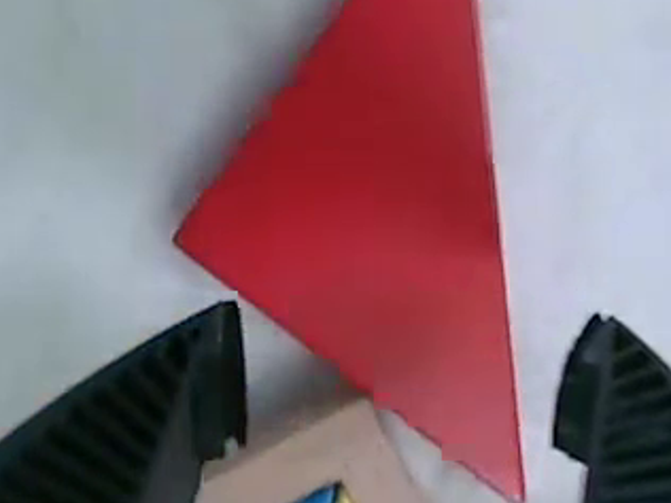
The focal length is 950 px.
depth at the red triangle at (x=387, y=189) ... 15 cm.
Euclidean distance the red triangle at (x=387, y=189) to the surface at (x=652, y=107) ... 4 cm.
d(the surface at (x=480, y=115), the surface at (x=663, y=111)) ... 3 cm.
